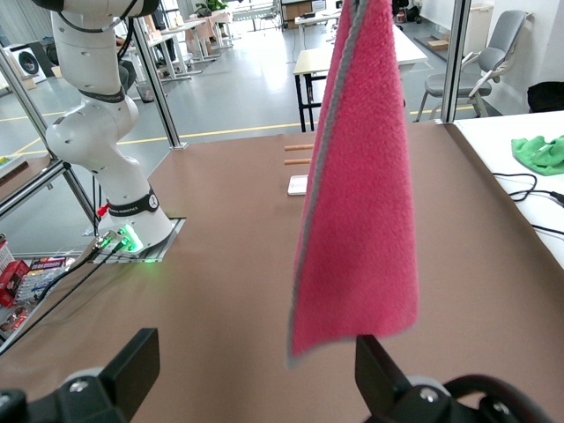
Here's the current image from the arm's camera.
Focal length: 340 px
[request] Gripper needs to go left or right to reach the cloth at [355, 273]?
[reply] I'd say right.
